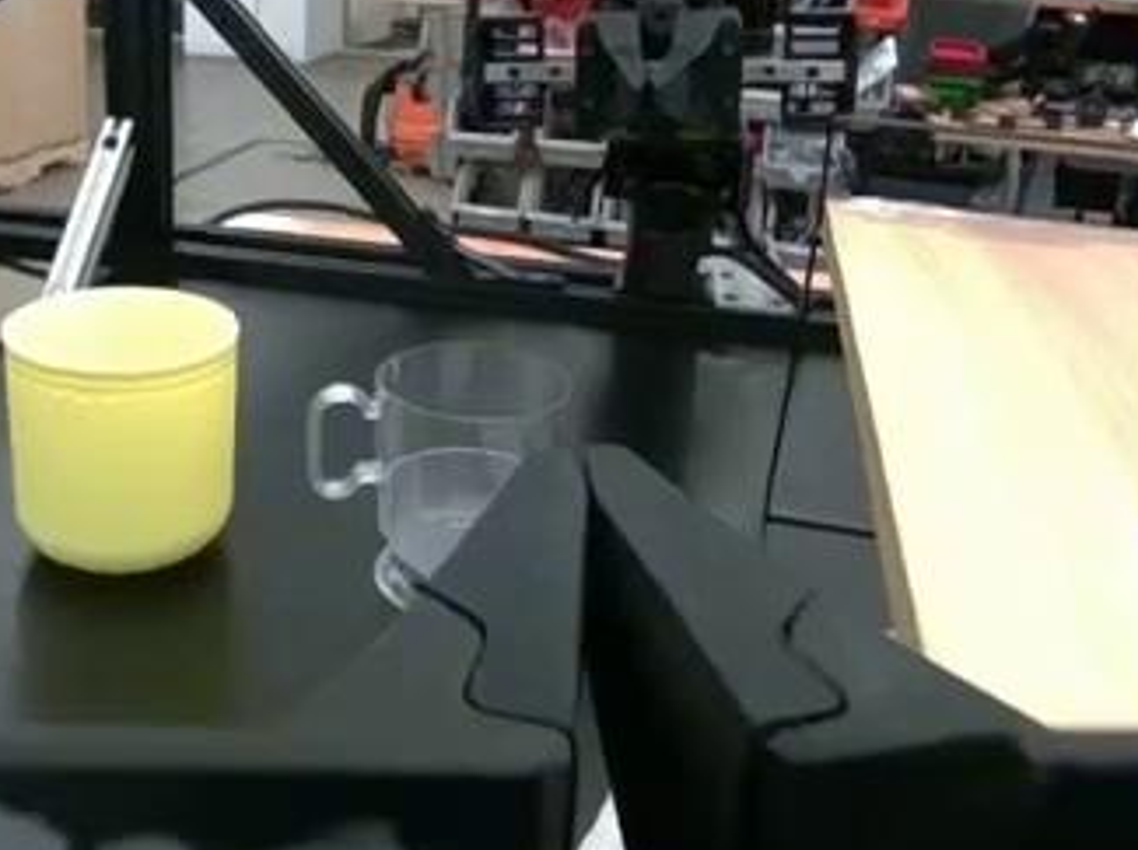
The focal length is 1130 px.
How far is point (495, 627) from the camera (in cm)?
6.8
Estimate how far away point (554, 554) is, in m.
0.079
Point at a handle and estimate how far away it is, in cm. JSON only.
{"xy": [337, 393], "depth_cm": 41.8}
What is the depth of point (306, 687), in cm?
37.8
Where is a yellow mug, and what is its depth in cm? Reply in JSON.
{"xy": [75, 397], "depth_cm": 39.7}
